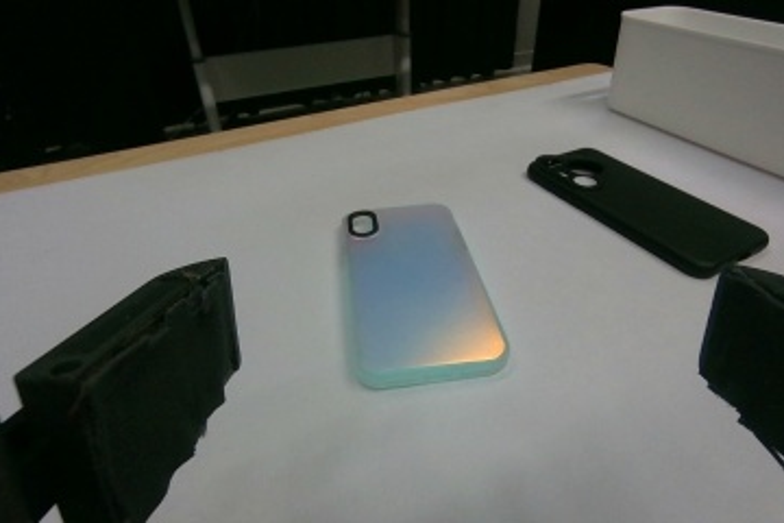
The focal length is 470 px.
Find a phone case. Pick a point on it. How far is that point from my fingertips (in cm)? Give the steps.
Where the fingertips would meet: pixel (465, 293), depth ≈ 11.4 cm
Phone case: pixel (669, 223), depth ≈ 31.7 cm
Forward = object depth - fingertip depth = 31.7 - 11.4 = 20.3 cm
Right of the fingertips ≈ 15.5 cm
Down from the fingertips ≈ -3.4 cm
Total distance = √(forward² + right² + down²) = √(20.3² + 15.5² + (-3.4)²) = 25.8 cm
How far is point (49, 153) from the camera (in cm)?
166.6
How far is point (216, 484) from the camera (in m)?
0.179
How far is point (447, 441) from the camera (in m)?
0.195
